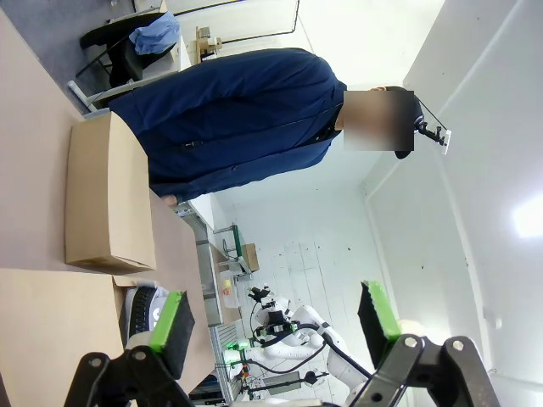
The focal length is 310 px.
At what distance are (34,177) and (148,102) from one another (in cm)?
43.6

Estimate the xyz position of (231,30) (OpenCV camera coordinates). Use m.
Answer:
(-0.350, -1.548, 2.374)

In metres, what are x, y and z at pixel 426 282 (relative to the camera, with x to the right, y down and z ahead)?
(1.484, 0.715, 2.637)

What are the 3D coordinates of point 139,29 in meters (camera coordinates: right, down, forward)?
(-0.828, -1.125, 1.587)

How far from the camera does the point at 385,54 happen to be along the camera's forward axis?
2.475 meters

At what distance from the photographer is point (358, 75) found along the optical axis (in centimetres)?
274.3

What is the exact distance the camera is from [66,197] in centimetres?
40.2

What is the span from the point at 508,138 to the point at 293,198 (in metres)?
2.578

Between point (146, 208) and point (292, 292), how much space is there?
2.904 metres

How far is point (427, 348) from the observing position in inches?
3.61

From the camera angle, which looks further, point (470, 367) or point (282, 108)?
point (282, 108)

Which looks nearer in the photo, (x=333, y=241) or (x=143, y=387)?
(x=143, y=387)

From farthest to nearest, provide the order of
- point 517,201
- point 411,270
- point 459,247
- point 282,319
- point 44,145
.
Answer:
point 411,270 → point 459,247 → point 517,201 → point 282,319 → point 44,145

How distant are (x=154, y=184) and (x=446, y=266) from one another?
243.4 cm

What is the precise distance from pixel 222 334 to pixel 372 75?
2.707 meters

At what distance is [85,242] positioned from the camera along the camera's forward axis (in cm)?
38.1

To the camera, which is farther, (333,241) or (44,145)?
(333,241)

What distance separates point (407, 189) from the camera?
291.8 cm

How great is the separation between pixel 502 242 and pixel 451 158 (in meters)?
0.837

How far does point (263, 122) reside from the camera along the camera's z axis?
0.800 metres

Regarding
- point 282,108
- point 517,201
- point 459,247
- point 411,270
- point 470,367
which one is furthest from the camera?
point 411,270

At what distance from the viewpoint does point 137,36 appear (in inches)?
62.29

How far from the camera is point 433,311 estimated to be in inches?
98.69
